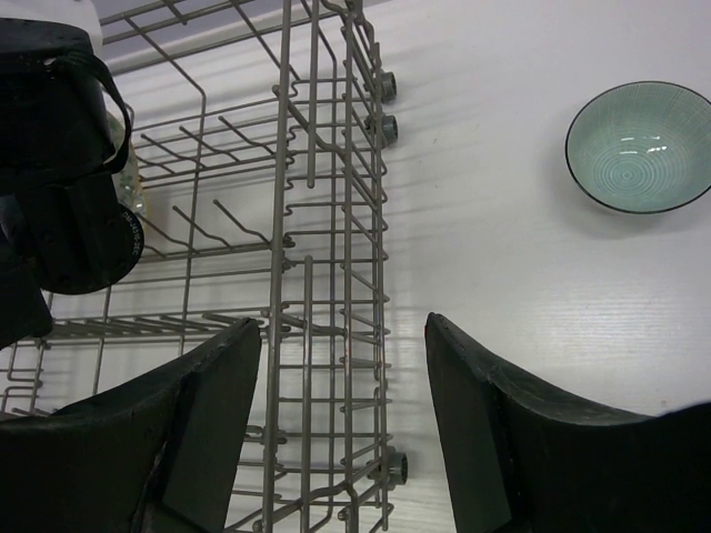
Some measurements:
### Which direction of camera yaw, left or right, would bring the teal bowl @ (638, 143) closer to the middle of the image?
Right

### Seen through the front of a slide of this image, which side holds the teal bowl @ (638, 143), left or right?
Right

